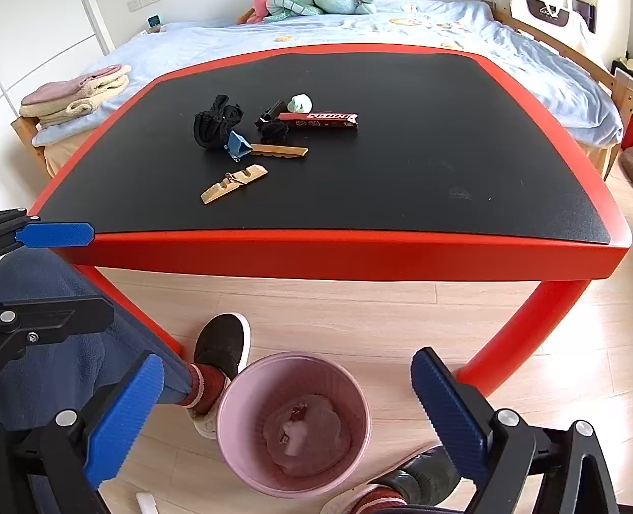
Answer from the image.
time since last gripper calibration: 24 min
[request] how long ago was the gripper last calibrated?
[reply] The gripper was last calibrated 24 minutes ago.
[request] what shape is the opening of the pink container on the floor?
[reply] round
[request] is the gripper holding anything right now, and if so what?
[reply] nothing, the jaws are empty
[request] For the bed at (x=386, y=25) and pixel (x=126, y=394), how much farther from the camera is the first? Use cm.
[reply] 83.4
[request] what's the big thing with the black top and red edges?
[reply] a table
